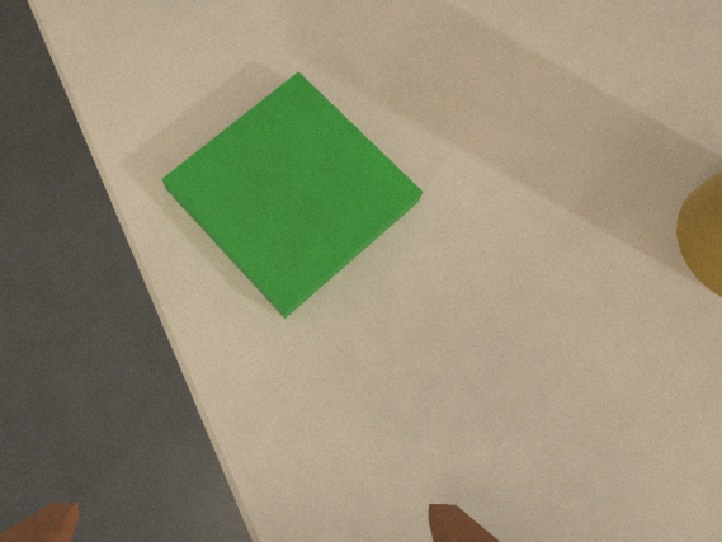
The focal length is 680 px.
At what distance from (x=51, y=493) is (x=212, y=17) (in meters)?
1.004

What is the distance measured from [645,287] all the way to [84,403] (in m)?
1.029

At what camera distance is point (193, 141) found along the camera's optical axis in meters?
0.218

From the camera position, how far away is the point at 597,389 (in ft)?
0.678

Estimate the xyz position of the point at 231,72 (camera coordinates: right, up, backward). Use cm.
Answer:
(-4.4, 6.7, -22.6)

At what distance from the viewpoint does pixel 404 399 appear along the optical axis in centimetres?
20.0

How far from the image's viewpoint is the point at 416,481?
194 mm

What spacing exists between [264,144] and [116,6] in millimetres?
78

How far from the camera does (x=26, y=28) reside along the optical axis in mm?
1260

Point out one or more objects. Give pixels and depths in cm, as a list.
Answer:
- tile (292, 192): 20.7 cm

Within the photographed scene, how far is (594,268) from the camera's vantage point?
218mm

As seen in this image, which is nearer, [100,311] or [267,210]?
[267,210]

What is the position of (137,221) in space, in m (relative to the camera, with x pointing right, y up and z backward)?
(-0.070, 0.016, -0.208)

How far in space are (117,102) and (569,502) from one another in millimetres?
186

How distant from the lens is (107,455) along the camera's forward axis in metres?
1.049

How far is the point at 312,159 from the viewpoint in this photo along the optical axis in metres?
0.211
